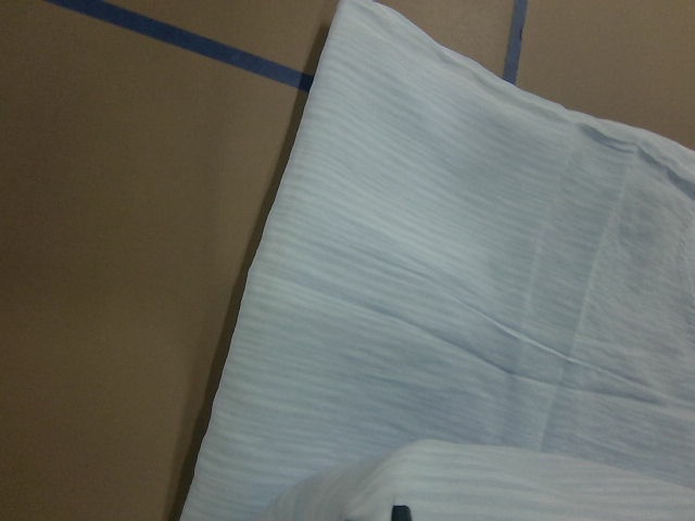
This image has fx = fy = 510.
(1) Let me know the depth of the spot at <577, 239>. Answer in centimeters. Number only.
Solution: 32.4
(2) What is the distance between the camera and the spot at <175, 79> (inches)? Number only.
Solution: 10.3
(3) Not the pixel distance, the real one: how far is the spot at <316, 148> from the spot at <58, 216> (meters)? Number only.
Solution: 0.132
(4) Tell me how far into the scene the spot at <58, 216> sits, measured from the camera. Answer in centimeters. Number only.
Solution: 24.0
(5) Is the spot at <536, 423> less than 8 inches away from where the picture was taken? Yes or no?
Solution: No
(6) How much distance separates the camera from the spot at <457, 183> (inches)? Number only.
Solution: 12.0
